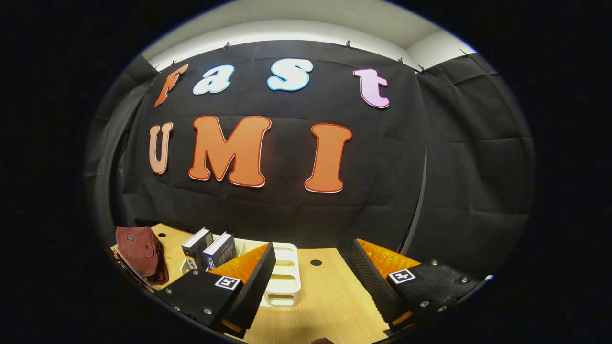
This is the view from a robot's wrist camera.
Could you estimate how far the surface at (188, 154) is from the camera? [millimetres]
522
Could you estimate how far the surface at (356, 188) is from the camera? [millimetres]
641
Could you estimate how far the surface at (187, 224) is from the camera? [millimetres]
610
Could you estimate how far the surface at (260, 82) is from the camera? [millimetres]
521
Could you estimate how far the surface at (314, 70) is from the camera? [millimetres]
538
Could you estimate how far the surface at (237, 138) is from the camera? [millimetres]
538
